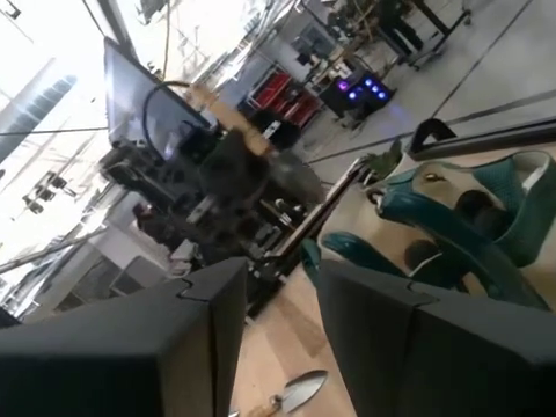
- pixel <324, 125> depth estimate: 5.55 m.
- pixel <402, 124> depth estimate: 4.05 m.
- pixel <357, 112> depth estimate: 5.18 m.
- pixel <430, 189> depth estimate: 0.28 m.
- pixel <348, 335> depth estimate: 0.09 m.
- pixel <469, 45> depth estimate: 4.12 m.
